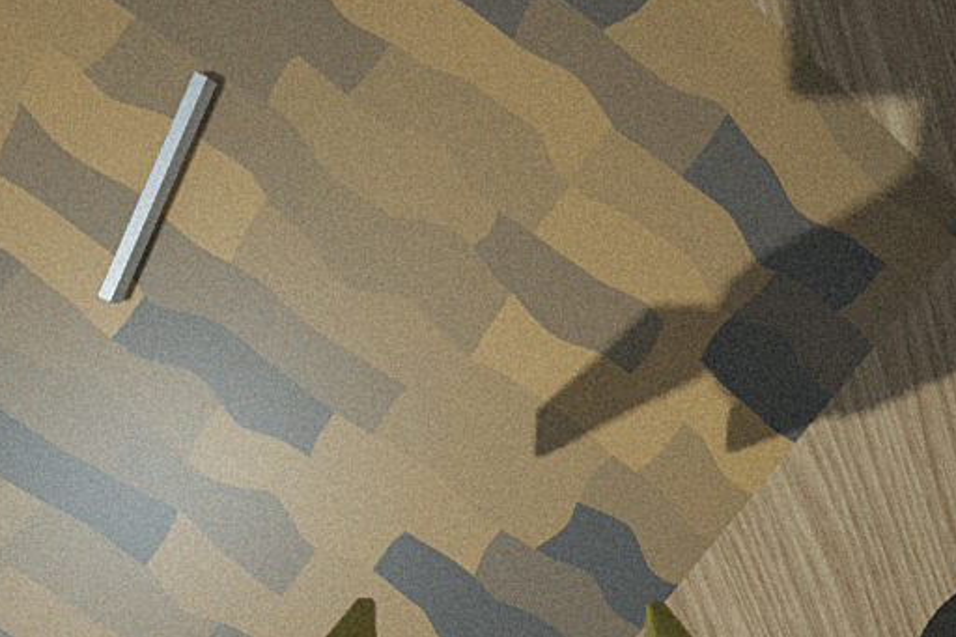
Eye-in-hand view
Prompt: Would moving the gripper 20 centimetres in its pointing direction leave it still before the driver bit? (yes/no)
Response: No

Prompt: How would the gripper need to translate, in its own coordinates, for its tips to touch the spot at pixel [874, 260] (centimetres)?
Response: Right by 14.0 centimetres, up by 9.1 centimetres, forward by 10.9 centimetres

Prompt: Tell me whether the jaws would still fall short of the spot at pixel [45, 137] once pushed 20 centimetres along their axis. (yes/no)
Response: No

